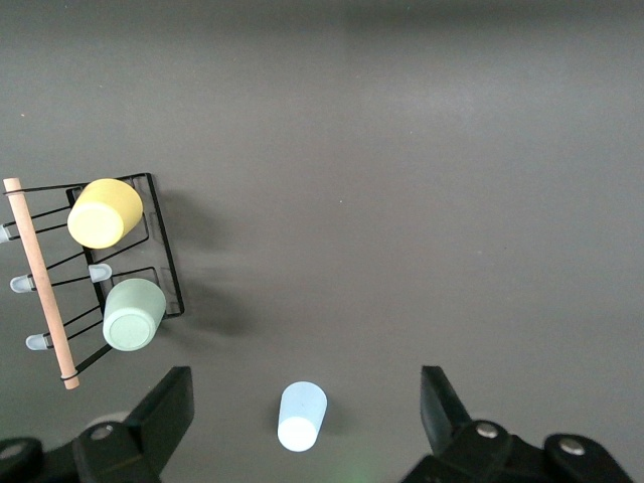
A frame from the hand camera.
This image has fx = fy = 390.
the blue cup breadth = 69 mm
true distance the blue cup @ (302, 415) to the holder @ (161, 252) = 325 mm
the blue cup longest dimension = 104 mm
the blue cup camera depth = 561 mm
